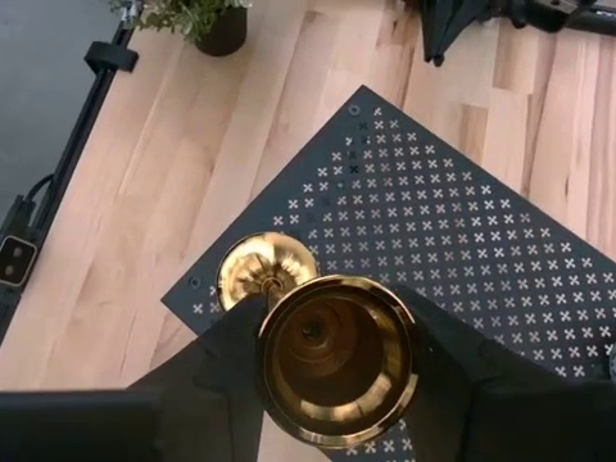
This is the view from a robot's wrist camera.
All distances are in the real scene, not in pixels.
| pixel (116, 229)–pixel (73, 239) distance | 4.5 centimetres |
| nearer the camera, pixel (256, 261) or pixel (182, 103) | pixel (256, 261) |
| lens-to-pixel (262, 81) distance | 48.0 centimetres |
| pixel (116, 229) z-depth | 42.7 centimetres |
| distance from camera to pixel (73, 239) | 42.2 centimetres |
